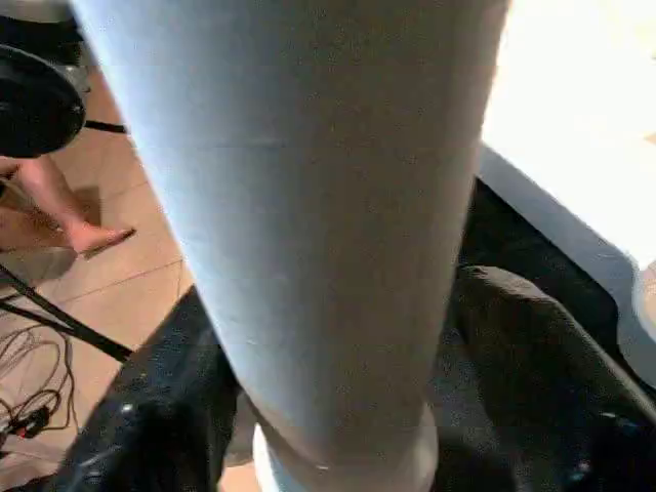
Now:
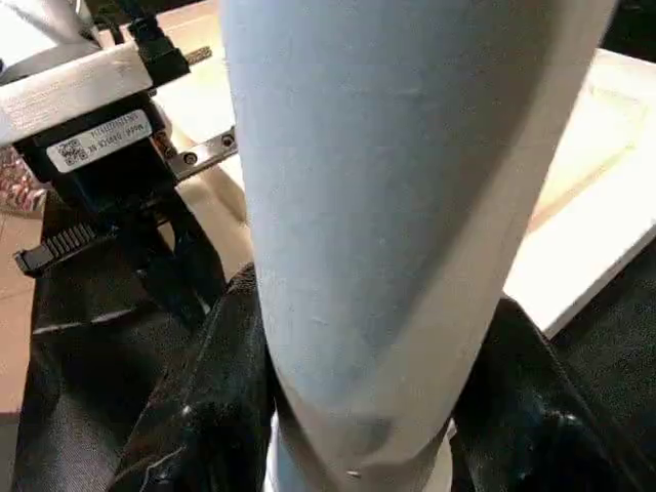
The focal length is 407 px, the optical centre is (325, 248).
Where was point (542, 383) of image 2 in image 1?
on the gripper
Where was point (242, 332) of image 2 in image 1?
on the gripper
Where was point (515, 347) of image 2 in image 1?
on the gripper
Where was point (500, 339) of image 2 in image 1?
on the gripper
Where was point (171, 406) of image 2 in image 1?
on the gripper
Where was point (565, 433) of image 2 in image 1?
on the gripper
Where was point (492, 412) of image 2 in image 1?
on the gripper
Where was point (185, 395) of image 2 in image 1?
on the gripper
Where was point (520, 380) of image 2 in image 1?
on the gripper
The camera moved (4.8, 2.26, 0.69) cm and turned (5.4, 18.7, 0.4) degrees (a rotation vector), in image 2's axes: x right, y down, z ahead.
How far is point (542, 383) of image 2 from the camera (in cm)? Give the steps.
In image 1: it moves with the camera, so can't triangulate
Estimated depth ≈ 6.3 cm
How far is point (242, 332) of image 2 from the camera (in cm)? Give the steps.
In image 1: it moves with the camera, so can't triangulate
Estimated depth ≈ 7.1 cm
